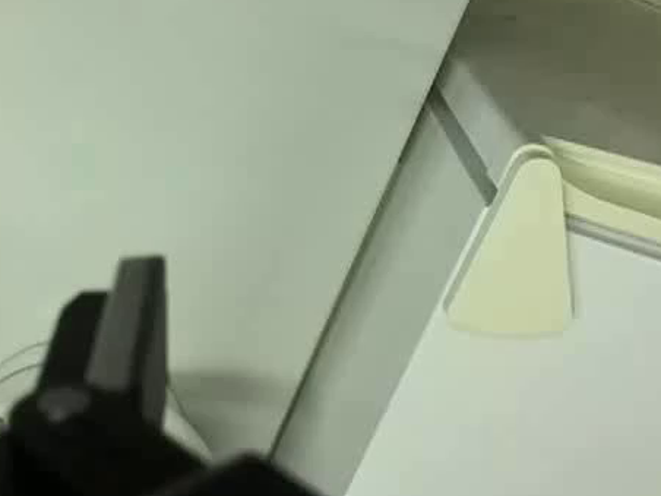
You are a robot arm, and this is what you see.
Checking: how far is the low white fridge near (654, 414) from my camera right now (cm)? 72.8 cm
distance camera pixel (588, 63)
(in cm) 94.6 cm
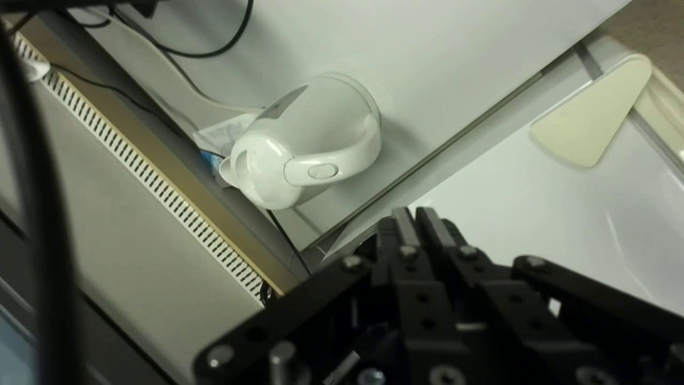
Checking: how far is the white kettle near (321, 123) from my camera right now (cm)? 56.1 cm
distance camera pixel (522, 317)
(in cm) 9.1 cm
